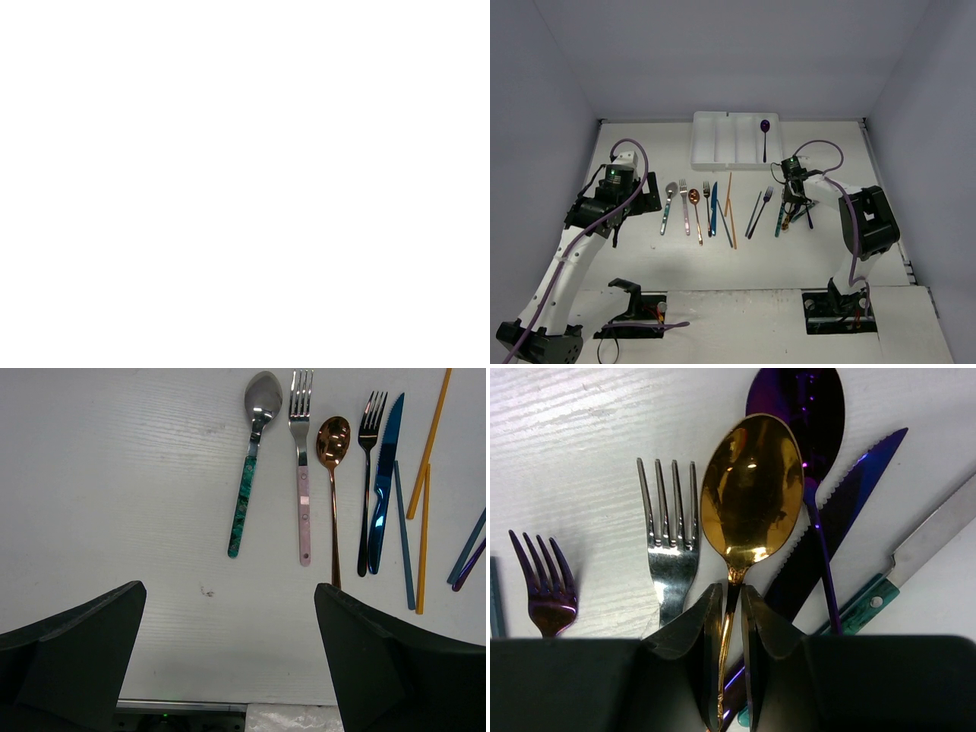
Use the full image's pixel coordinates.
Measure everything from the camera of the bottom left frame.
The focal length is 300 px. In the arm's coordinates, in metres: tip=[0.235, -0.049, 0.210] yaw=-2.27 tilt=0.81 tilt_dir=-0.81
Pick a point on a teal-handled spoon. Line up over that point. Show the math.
Teal-handled spoon: at (258, 414)
Where the gripper would land: (215, 555)
Offset right in the image ≈ 0.045 m
Offset up in the image ≈ 0.156 m
Image right, in the arm's axes = (cos(yaw), sin(yaw)) = (cos(-2.27), sin(-2.27)) = (-0.644, -0.765)
Image up, in the arm's axes = (-sin(yaw), cos(yaw)) = (0.765, -0.644)
Move = offset right × image right + offset up × image up = 0.045 × (-0.644, -0.765) + 0.156 × (0.765, -0.644) = (0.090, -0.135) m
Target = tip + move = (0.235, -0.049) + (0.090, -0.135) = (0.325, -0.184) m
Length of the move = √(0.090² + (-0.135)²) = 0.162 m
Lined up before the move (within 0.02 m)? 0.162 ≥ 0.02, so no
